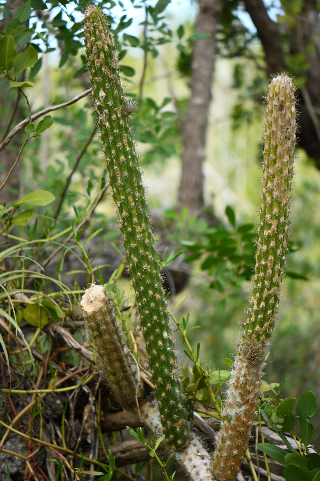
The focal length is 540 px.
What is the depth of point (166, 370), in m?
0.58
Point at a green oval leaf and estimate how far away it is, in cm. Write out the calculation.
Location: (305, 414)
Endpoints: (306, 389), (306, 445)
Apparent size = 445 − 389 = 56 px
True size ≈ 5.8 cm
Distance = focal length × true size / apparent size = 540 × 5.8 / 56 = 55.9 cm
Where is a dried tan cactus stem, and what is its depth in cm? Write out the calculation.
Location: (111, 346)
Endpoints: (89, 286), (133, 408)
Apparent size = √((133 − 89)² + (408 − 286)²) = 130 px
True size ≈ 14.2 cm
Distance = focal length × true size / apparent size = 540 × 14.2 / 130 = 59.0 cm
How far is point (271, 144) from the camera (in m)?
0.53
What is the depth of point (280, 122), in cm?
52.1
